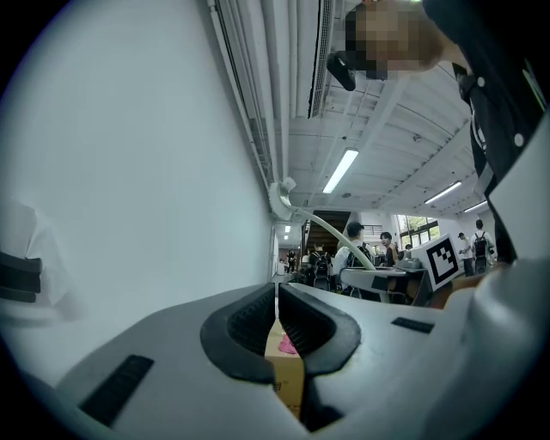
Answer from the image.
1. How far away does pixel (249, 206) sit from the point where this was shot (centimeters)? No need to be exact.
The depth is 189 cm.
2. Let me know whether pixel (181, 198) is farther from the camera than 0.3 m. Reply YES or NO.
YES.
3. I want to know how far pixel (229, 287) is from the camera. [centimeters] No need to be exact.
Somewhere near 124 cm.
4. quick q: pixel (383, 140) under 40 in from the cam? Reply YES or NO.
NO.
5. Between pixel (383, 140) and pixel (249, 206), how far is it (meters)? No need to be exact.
Around 2.43 m, point to point.
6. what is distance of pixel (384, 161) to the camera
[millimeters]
Looks like 1985 mm.
